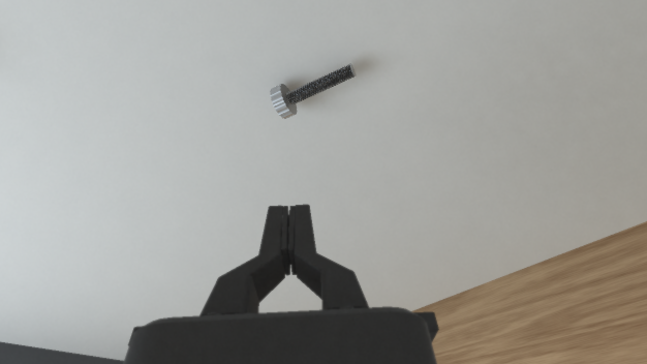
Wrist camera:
(1) From the point at (240,0), how far is the bolt at (289,99)? I need it in cm.
Solution: 5.5 cm
(2) how far is the point at (303,104) from the point at (290,160) in real life
I need it in cm.
Solution: 5.0 cm
(3) Estimate how far from the lens the bolt at (289,99) is. I need it in cm.
Solution: 20.0 cm
(4) I'm wondering how far the point at (60,97) is from the point at (536,92). I need it in cm.
Solution: 29.0 cm
(5) The point at (290,160) vs the point at (474,266), which is nearer the lens?
Solution: the point at (290,160)
(6) Checking: how far is the point at (481,299) from my camera right now? I need it in cm.
Solution: 58.7 cm
